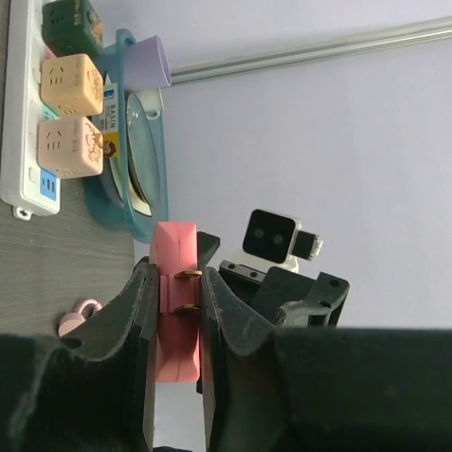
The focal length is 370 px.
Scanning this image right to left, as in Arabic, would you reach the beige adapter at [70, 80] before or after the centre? after
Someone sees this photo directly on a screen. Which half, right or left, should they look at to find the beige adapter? left
